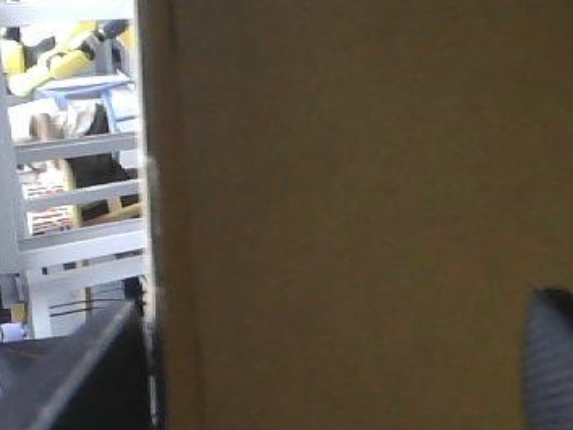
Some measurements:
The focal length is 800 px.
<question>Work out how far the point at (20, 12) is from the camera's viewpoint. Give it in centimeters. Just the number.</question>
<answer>188.6</answer>
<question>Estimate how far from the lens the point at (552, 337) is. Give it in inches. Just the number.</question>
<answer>4.1</answer>
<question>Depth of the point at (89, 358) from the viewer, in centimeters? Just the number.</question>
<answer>10.0</answer>
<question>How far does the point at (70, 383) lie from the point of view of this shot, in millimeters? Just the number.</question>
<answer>95</answer>
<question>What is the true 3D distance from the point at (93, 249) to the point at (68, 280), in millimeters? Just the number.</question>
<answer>144</answer>
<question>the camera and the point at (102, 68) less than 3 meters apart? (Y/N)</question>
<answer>N</answer>
